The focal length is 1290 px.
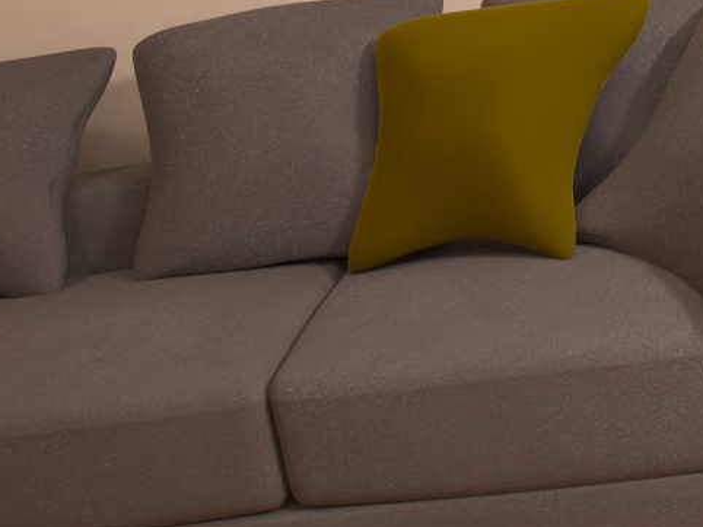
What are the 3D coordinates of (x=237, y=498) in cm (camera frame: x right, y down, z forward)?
(-20, 41, 228)

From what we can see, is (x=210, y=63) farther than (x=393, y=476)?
Yes

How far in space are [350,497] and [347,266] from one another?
812 mm

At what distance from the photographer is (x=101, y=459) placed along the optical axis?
2294 mm

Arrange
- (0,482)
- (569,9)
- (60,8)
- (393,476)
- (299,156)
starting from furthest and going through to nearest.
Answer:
(60,8) → (299,156) → (569,9) → (0,482) → (393,476)

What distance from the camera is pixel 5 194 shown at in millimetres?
3152

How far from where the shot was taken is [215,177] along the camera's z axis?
9.52 ft

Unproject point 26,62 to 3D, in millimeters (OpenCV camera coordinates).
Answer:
(-830, -517, 3342)

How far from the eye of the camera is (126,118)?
3663 millimetres

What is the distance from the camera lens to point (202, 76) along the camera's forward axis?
2.95 metres

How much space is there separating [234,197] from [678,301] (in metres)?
1.11

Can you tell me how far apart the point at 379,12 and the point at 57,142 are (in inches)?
34.2

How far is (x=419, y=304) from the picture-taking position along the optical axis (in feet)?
7.86

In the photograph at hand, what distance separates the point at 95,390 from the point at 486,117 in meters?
0.89

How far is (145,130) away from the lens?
3.66 metres

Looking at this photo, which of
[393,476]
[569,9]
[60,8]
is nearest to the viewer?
[393,476]

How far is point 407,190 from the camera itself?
2628 mm

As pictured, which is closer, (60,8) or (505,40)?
(505,40)

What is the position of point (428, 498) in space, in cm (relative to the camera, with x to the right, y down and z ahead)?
(13, 40, 222)

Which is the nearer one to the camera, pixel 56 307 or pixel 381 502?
pixel 381 502

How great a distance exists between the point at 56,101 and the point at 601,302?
1.62m

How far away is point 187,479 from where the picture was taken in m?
2.28

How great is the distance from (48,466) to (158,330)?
1.16 feet
